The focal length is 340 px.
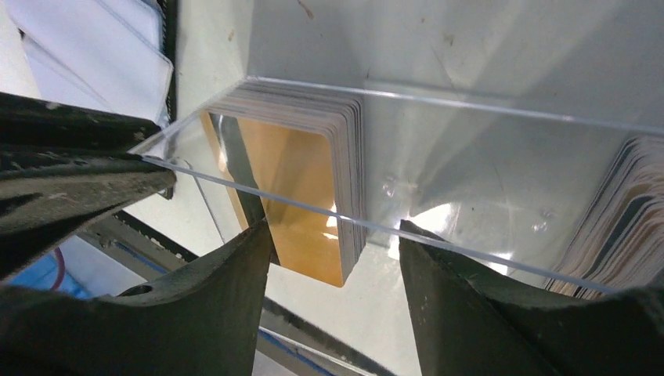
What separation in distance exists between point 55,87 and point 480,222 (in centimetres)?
25.0

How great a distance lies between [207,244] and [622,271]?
261 millimetres

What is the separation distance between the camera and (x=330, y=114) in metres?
0.115

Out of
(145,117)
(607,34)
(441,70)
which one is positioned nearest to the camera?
(607,34)

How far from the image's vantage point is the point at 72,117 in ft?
0.295

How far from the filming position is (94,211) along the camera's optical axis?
0.105 m

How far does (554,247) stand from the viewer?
13.2 cm

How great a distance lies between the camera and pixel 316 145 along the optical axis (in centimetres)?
11.0

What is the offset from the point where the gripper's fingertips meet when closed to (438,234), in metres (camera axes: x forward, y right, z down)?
(0.005, 0.048, 0.004)

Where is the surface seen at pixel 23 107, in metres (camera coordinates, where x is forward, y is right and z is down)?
(0.082, -0.077, -0.020)

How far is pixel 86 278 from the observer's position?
57.5 cm

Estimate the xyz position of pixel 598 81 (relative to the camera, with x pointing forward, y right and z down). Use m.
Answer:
(0.092, 0.073, -0.030)

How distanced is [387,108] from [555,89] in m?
0.053

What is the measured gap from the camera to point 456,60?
0.104m

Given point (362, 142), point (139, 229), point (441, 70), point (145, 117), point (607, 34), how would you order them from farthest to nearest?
point (139, 229)
point (145, 117)
point (362, 142)
point (441, 70)
point (607, 34)

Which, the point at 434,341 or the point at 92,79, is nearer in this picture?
the point at 434,341

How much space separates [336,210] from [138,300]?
0.248ft

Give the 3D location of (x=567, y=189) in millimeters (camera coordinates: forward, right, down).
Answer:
(115, 80, 0)

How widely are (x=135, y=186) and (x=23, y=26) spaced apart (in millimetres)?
147

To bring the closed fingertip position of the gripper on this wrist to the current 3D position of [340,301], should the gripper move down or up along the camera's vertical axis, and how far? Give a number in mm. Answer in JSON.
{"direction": "down", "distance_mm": 63}

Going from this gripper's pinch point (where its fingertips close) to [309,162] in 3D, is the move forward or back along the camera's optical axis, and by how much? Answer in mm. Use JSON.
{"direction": "back", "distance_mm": 34}

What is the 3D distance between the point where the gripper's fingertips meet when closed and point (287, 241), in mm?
22

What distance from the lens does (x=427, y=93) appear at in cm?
11.5

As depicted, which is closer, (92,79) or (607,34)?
(607,34)

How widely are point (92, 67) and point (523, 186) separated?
20.8cm

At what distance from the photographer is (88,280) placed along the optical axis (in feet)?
1.902

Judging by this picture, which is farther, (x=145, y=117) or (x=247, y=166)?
(x=145, y=117)
